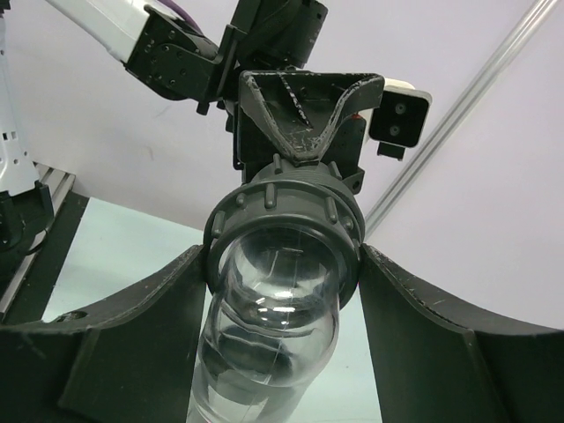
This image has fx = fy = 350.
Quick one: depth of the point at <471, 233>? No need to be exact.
~29 in
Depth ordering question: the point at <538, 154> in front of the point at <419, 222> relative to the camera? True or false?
true
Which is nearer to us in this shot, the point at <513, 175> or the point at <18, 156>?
the point at <18, 156>
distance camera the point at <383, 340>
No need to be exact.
~4 in
